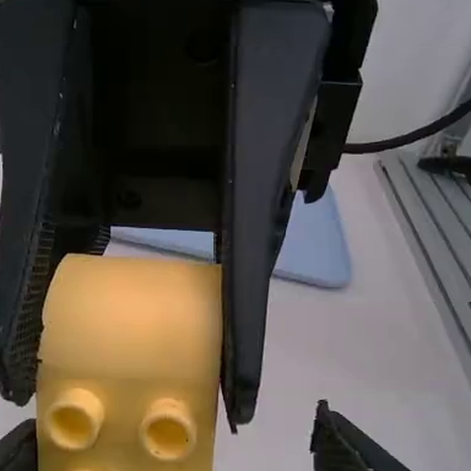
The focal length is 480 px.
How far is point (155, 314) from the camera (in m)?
0.079
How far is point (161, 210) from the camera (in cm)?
14.4
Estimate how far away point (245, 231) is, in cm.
7.8
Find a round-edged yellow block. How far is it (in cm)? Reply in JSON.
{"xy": [131, 324], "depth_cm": 7.8}
